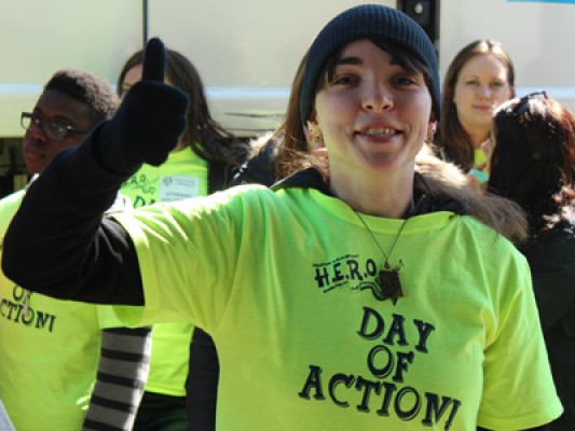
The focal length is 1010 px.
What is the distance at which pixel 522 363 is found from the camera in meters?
1.73

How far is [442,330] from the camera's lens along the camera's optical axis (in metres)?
1.61

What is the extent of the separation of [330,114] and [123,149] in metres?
0.56

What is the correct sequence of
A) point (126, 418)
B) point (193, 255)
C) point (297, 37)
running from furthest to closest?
point (297, 37) > point (126, 418) > point (193, 255)

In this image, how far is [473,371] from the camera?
1634mm

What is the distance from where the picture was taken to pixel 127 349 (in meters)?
2.41

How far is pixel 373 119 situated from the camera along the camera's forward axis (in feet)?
5.44

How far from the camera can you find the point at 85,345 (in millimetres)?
2504

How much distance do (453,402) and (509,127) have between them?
145 centimetres

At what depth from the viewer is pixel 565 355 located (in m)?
2.70

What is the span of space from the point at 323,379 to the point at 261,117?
7.94ft

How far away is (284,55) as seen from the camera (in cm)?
384

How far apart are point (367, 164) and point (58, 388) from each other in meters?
1.18

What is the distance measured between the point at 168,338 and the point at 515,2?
2044 mm

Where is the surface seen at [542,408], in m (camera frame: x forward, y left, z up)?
(1.76, -0.44, -0.34)

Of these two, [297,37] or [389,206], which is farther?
[297,37]

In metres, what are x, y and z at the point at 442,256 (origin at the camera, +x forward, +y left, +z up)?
(1.69, -0.26, -0.07)

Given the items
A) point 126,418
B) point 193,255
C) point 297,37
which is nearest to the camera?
point 193,255

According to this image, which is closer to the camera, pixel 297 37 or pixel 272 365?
pixel 272 365

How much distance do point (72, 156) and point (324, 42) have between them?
2.04 ft

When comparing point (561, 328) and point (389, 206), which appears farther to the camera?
point (561, 328)

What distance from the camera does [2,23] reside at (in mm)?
3544

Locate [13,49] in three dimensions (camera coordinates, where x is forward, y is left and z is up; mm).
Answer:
(3560, 965, 587)
